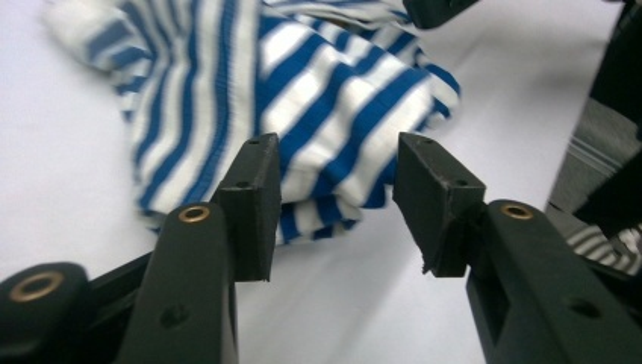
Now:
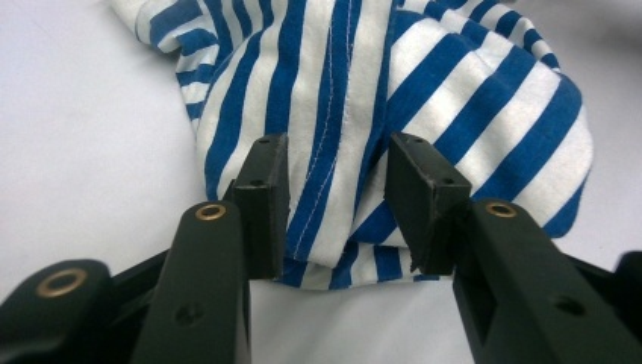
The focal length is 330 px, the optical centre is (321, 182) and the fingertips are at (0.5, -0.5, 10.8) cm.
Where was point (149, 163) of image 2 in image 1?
[91, 162]
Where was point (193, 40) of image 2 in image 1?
[125, 57]
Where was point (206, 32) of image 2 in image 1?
[136, 49]
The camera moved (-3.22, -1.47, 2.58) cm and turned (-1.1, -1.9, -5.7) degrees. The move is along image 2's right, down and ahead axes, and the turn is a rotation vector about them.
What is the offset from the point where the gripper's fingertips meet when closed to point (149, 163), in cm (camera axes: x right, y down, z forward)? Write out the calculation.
In image 1: (91, 162)
Lens distortion: small
Corrected for the turn = (91, 162) rotated by (1.1, 1.9, 5.7) degrees = (110, 134)
Parallax in x = 110 - 149 = -39 px
Pixels from centre = 110 - 321 = -211 px
Depth = (focal length · move right - pixels from centre · move ahead) / parallax = (330 · (-3.22) - (-211) · 2.58) / (-39) = (-1062.6 - (-544.38)) / (-39) = -518.22 / (-39) = 13.3 cm
Right of the camera = (x - centre x) · depth / focal length = (149 - 321) · 13.3 / 330 = -6.9 cm
Down from the camera = (y - centre y) · depth / focal length = (163 - 182) · 13.3 / 330 = -0.8 cm
From the fingertips = (right, down, depth) - fingertips = (-6.9, -0.8, 13.3) - (0.5, -0.5, 10.8) = (-7.4, -0.3, 2.5) cm
Between the fingers? no
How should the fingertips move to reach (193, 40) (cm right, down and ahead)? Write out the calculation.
In image 1: (125, 57)
Lens distortion: small
Corrected for the turn = (125, 57) rotated by (1.1, 1.9, 5.7) degrees = (151, 34)
Parallax in x = 151 - 193 = -42 px
Pixels from centre = 151 - 321 = -170 px
Depth = (focal length · move right - pixels from centre · move ahead) / parallax = (330 · (-3.22) - (-170) · 2.58) / (-42) = (-1062.6 - (-438.6)) / (-42) = -624 / (-42) = 14.9 cm
Right of the camera = (x - centre x) · depth / focal length = (193 - 321) · 14.9 / 330 = -5.8 cm
Down from the camera = (y - centre y) · depth / focal length = (40 - 182) · 14.9 / 330 = -6.4 cm
From the fingertips = (right, down, depth) - fingertips = (-5.8, -6.4, 14.9) - (0.5, -0.5, 10.8) = (-6.3, -5.9, 4.1) cm
Between the fingers? no
